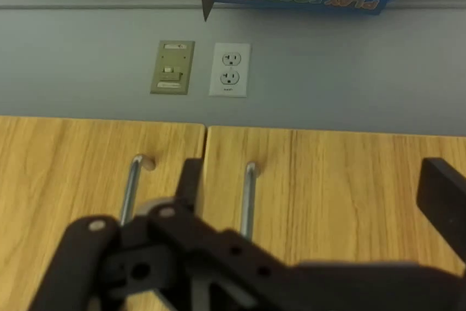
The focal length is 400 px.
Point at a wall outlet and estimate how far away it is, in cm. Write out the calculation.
Pixel: (232, 53)
Opposite edges: (212, 68), (248, 71)
Apparent span = sqrt((248 - 212)^2 + (71 - 68)^2) = 36 px
Physical span: about 6.7 cm
Depth = focal length * physical span / apparent span = 400 * 6.7 / 36 = 74.4 cm
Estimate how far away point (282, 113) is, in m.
0.692
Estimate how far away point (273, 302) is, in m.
0.074
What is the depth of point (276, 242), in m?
0.263
